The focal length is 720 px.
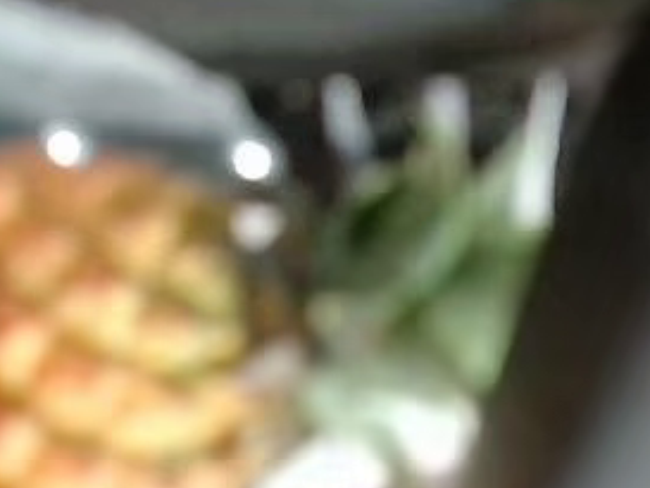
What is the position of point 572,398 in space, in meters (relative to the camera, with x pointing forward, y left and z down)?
(0.059, -0.021, 0.013)

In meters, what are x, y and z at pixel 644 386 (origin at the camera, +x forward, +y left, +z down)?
(0.054, -0.025, 0.011)

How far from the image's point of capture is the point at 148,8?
0.074 metres

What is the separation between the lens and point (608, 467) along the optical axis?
0.058m

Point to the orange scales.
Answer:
(34, 413)

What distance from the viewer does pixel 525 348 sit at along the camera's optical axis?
66 millimetres

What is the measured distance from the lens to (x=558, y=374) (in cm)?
6.0

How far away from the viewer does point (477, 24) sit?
7.0 cm

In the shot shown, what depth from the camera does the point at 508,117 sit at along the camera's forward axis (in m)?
0.158

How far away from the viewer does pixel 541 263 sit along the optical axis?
0.215 ft

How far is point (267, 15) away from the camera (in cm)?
7.3
